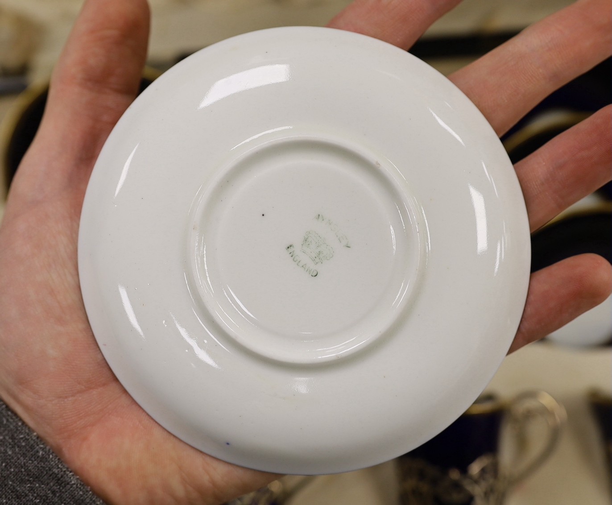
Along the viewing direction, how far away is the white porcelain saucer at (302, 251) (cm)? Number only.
19.2

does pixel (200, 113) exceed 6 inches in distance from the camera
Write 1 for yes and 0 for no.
1

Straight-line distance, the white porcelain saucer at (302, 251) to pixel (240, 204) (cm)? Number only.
2.1

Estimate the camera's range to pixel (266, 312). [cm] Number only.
19.1

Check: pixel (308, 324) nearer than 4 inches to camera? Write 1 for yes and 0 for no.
0

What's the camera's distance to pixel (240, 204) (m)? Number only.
0.192

